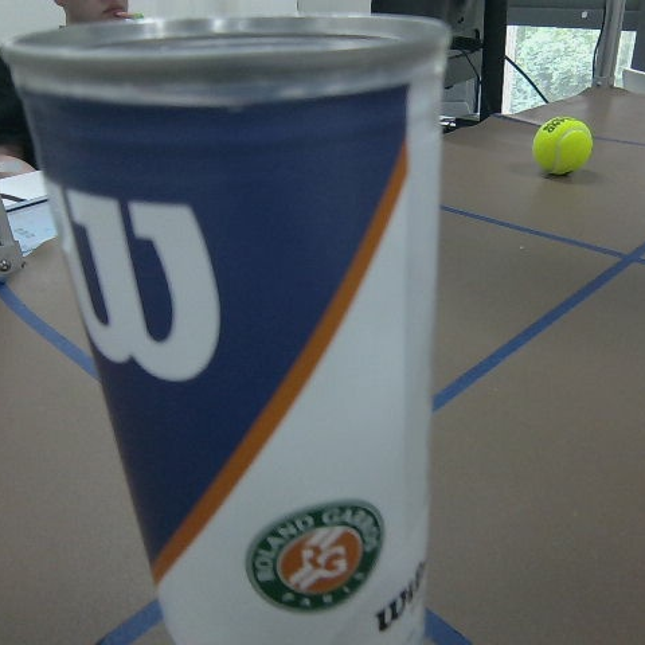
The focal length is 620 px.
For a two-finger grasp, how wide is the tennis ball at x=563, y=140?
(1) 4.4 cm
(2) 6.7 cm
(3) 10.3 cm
2
